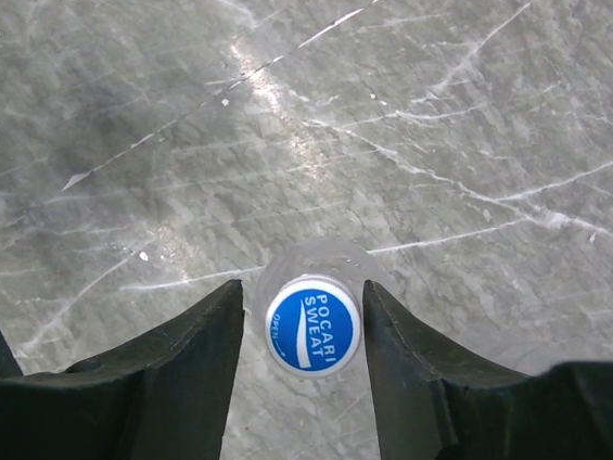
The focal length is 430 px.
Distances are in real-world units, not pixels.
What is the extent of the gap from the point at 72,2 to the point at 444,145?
1.110 ft

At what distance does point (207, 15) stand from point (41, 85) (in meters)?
0.153

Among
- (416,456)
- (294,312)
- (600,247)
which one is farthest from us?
(600,247)

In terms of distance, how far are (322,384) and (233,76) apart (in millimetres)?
259

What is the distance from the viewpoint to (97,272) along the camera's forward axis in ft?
1.143

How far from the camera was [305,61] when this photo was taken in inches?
13.92

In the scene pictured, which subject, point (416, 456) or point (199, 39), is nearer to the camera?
point (416, 456)

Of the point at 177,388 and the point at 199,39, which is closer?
the point at 177,388

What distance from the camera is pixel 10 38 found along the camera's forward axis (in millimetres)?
372

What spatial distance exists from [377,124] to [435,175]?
0.062 m

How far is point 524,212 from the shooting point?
0.332 meters

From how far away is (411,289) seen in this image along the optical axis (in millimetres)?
332

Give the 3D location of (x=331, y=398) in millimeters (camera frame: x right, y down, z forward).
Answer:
(19, 131, 328)

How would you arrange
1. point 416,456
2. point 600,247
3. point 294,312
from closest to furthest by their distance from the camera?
point 416,456 → point 294,312 → point 600,247

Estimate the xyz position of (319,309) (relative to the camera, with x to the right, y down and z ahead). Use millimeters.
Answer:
(4, 24, 126)

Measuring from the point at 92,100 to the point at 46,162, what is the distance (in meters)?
0.065

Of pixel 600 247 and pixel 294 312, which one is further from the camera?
pixel 600 247

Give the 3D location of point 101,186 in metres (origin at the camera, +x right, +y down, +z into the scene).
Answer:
(-0.169, -0.036, 0.355)

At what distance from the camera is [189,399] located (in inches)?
3.48

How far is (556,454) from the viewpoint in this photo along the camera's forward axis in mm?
34

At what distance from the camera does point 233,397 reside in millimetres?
333

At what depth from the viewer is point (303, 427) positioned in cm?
32.7
